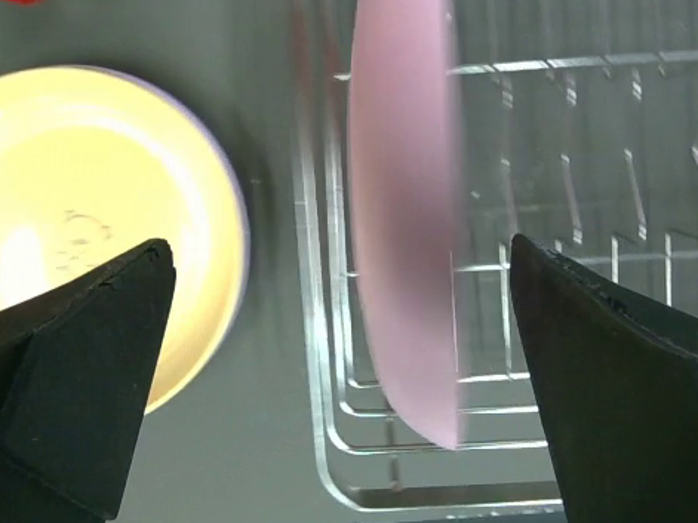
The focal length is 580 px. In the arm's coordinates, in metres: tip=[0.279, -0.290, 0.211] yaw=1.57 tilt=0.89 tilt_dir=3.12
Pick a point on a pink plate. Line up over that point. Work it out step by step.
Pink plate: pixel (403, 177)
Going straight down, the gripper lands at: (336, 215)
Offset right in the picture ≈ 0.017 m
Offset up in the picture ≈ 0.020 m
Picture right, in the arm's axes = (cos(yaw), sin(yaw)) = (cos(1.57), sin(1.57)) = (0.001, 1.000)
Picture up, in the arm's axes = (-sin(yaw), cos(yaw)) = (-1.000, 0.001)
Move = offset right × picture right + offset up × picture up = 0.017 × (0.001, 1.000) + 0.020 × (-1.000, 0.001) = (-0.020, 0.017) m
New position = tip + move = (0.279, -0.290) + (-0.020, 0.017) = (0.259, -0.273) m
Length of the move = √((-0.020)² + 0.017²) = 0.026 m
Lined up before the move (within 0.02 m)? 0.026 ≥ 0.02, so no
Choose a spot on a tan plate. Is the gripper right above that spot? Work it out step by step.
Tan plate: pixel (48, 236)
Going straight down, the gripper lands at: (336, 215)
Offset right in the picture ≈ -0.168 m
Offset up in the picture ≈ -0.011 m
Picture right, in the arm's axes = (cos(yaw), sin(yaw)) = (cos(1.57), sin(1.57)) = (0.001, 1.000)
Picture up, in the arm's axes = (-sin(yaw), cos(yaw)) = (-1.000, 0.001)
Move = offset right × picture right + offset up × picture up = -0.168 × (0.001, 1.000) + (-0.011) × (-1.000, 0.001) = (0.011, -0.168) m
New position = tip + move = (0.279, -0.290) + (0.011, -0.168) = (0.290, -0.458) m
Length of the move = √(0.011² + (-0.168)²) = 0.168 m
Lined up (within 0.02 m)? 0.168 ≥ 0.02, so no
